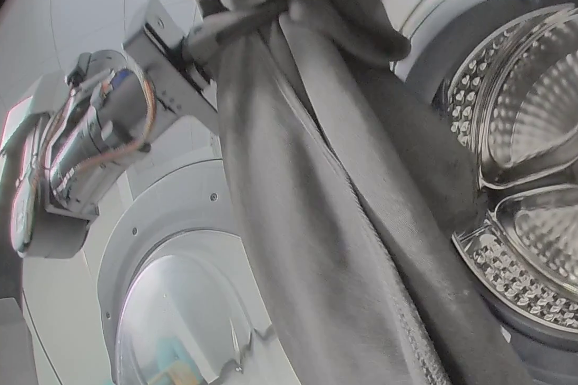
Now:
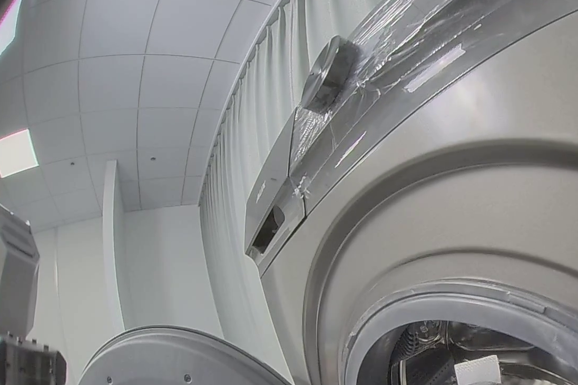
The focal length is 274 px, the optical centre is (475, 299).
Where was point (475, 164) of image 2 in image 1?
out of view
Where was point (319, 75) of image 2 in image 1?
out of view
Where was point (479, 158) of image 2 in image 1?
out of view
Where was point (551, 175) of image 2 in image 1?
out of view
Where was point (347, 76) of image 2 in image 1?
out of view
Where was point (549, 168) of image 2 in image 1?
out of view
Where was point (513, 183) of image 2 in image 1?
out of view
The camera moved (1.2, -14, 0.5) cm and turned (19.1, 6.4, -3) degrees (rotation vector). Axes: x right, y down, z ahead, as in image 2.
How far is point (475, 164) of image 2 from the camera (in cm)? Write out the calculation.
In image 1: out of view, so can't triangulate
Depth by eye ≈ 12.4 cm
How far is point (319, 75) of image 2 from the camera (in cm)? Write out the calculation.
In image 1: out of view, so can't triangulate
Depth by eye ≈ 14.7 cm
